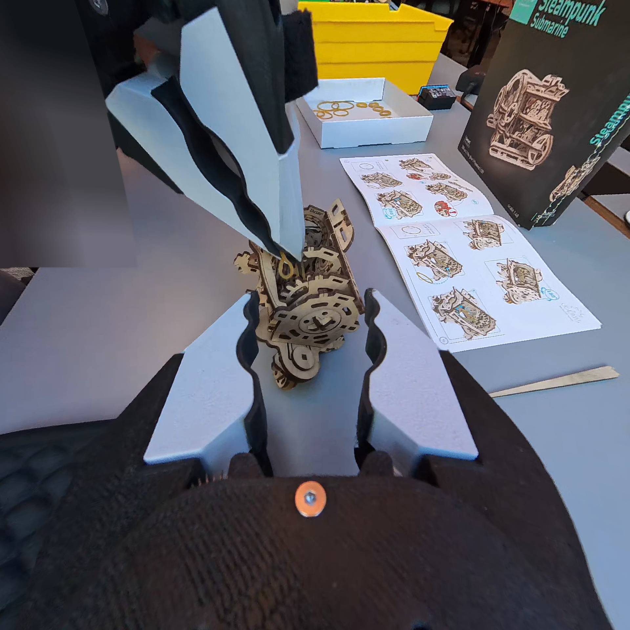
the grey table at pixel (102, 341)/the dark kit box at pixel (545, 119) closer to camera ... grey table
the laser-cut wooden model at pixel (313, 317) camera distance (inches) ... 5.7
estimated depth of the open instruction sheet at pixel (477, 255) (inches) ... 9.9
